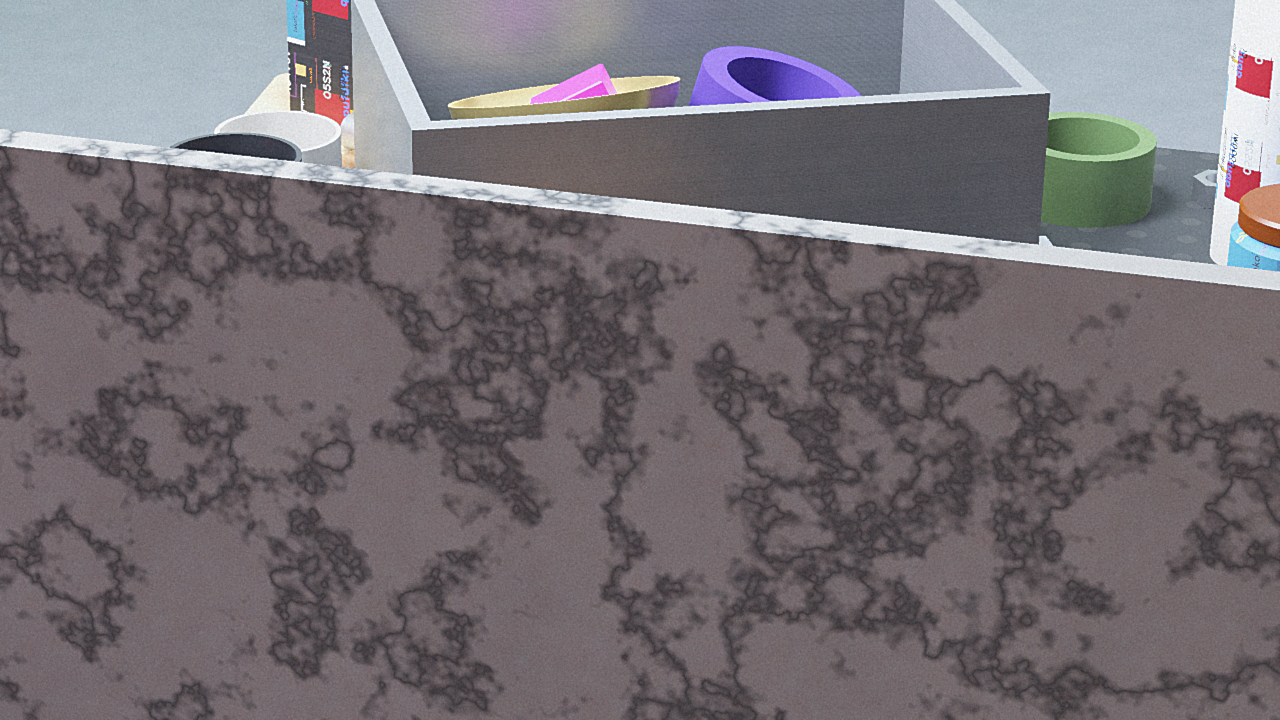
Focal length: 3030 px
depth of point (806, 167) (meters): 1.77
point (175, 449)/point (284, 63) farther from lens: point (284, 63)
point (406, 36) distance from viewpoint (meters): 1.95
point (1052, 543)/point (1077, 216) farther from lens: point (1077, 216)
